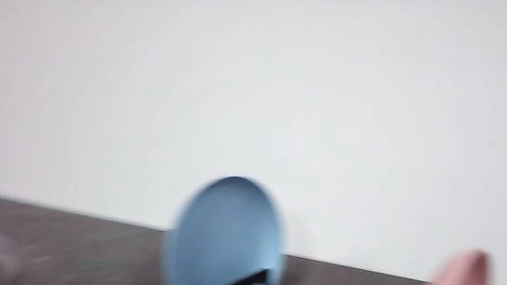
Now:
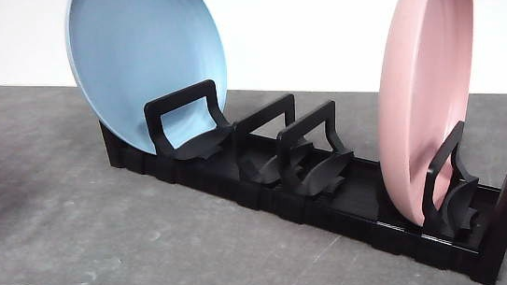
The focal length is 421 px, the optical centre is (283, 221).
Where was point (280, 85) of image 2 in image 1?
[325, 258]
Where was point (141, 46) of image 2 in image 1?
[217, 240]
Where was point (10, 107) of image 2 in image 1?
[98, 244]
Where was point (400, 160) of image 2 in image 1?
out of view
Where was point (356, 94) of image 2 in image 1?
[392, 279]
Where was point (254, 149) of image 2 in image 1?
out of view
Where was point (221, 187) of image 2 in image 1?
out of view
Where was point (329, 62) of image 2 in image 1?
[371, 248]
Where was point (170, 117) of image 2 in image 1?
out of view
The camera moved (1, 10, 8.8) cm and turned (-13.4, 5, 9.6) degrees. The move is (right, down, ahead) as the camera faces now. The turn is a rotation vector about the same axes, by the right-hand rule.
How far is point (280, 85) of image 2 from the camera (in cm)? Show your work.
Same point in image 1: (325, 258)
Lens distortion: small
With the camera's turn undone = (325, 258) rotated by (13.4, -5, -9.6) degrees = (286, 155)
Parallax in y = 155 - 85 = 70 px
Pixels from centre = 155 - 221 = -66 px
Depth = (focal length * move down - pixels from centre * move ahead) / parallax = (421 * 10 - (-66) * 8.8) / 70 = (4210 - (-580.8)) / 70 = 4790.8 / 70 = 68.4 cm
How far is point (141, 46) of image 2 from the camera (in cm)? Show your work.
Same point in image 1: (217, 240)
Lens distortion: small
With the camera's turn undone = (217, 240) rotated by (13.4, -5, -9.6) degrees = (173, 155)
Parallax in y = 155 - 46 = 109 px
Pixels from centre = 155 - 221 = -66 px
Depth = (focal length * move down - pixels from centre * move ahead) / parallax = (421 * 10 - (-66) * 8.8) / 109 = (4210 - (-580.8)) / 109 = 4790.8 / 109 = 44.0 cm
